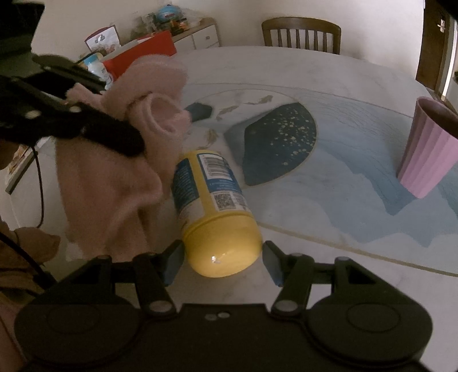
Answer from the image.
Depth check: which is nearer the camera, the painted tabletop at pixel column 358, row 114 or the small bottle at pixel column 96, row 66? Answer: The painted tabletop.
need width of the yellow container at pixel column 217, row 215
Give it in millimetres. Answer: ~48 millimetres.
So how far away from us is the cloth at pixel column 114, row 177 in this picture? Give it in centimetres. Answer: ~10.2 centimetres.
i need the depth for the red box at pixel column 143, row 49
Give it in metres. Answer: ~0.572 metres.
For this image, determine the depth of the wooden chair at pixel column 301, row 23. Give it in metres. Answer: ~0.842 metres.
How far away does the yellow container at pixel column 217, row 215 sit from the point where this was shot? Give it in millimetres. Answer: ~133 millimetres.
